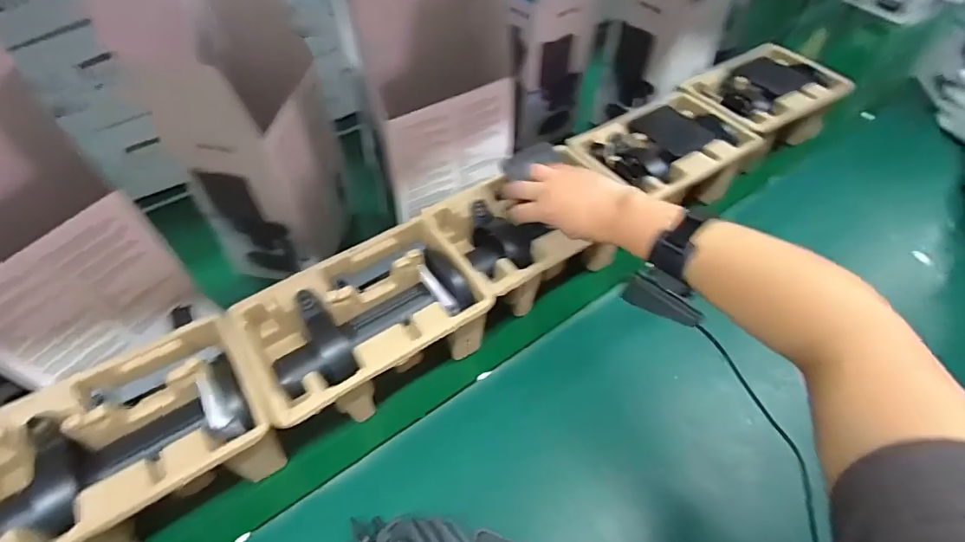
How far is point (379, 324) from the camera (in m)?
0.472
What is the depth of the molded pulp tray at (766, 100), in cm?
78.1
